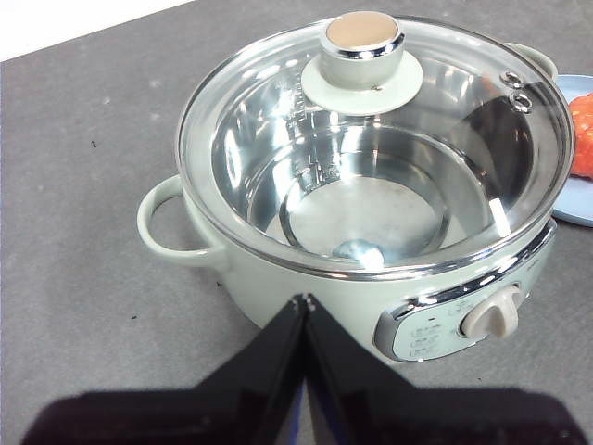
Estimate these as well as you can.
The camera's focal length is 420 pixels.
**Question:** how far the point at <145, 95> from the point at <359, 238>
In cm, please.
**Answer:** about 36.9 cm

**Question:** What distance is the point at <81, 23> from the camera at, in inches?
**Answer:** about 25.6 in

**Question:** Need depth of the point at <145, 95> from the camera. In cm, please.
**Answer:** about 54.4 cm

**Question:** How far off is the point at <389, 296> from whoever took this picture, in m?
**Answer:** about 0.207 m

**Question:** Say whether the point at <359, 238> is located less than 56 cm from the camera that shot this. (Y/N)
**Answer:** Y

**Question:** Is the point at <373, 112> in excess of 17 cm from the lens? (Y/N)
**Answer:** Y

